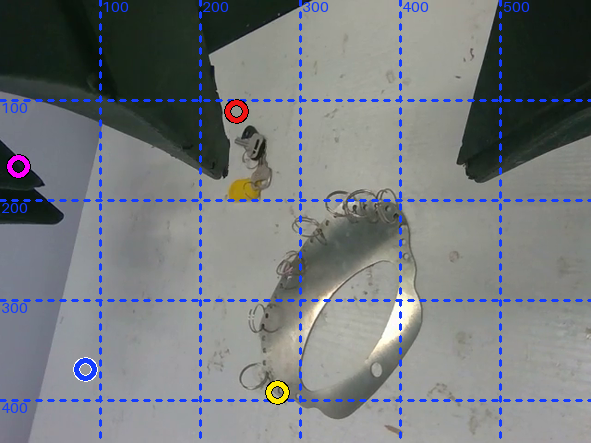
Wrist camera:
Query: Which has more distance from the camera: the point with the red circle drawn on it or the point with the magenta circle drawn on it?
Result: the point with the red circle drawn on it
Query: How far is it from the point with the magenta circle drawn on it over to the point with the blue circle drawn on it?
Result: 38.8 centimeters
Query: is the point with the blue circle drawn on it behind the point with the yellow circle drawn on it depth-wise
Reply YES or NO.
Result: YES
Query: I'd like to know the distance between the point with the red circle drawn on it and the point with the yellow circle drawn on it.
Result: 29.0 centimeters
